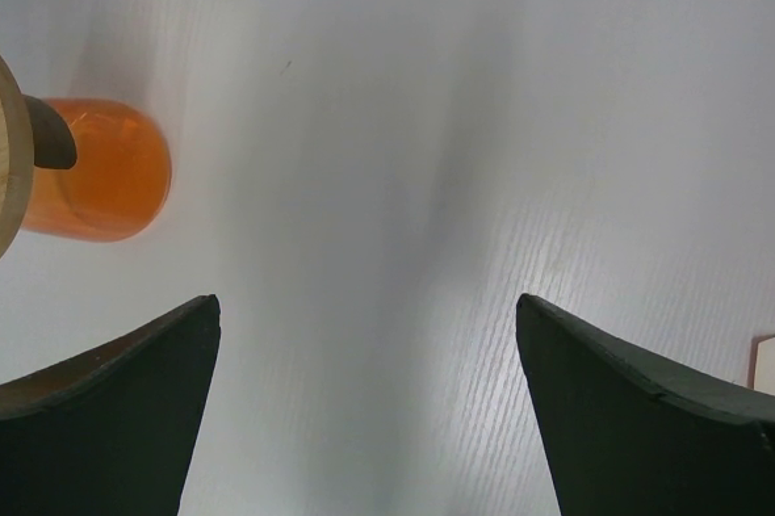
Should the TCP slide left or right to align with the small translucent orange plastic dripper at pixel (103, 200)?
Left.
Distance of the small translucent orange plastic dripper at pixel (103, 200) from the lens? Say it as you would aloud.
Twenty-eight centimetres.
